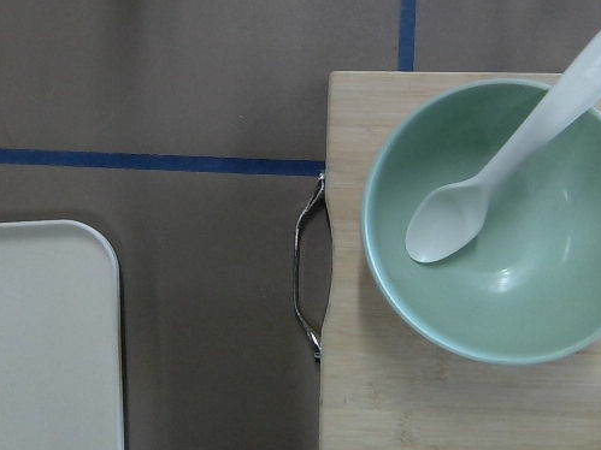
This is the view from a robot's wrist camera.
Q: Tell me whether pixel (307, 385) is closer to the camera than pixel (478, 155).
A: No
Q: Tell me whether pixel (416, 242) is closer to the camera than pixel (284, 193).
A: Yes
Q: How far back from the lens is pixel (93, 357)? Roughly is fine.
A: Around 37 cm
Q: Using depth, how far is pixel (307, 385) from pixel (93, 357)? Roughly is fine.
A: Around 14 cm
Q: Camera distance of pixel (430, 58)? Roughly is fine.
A: Around 35 cm
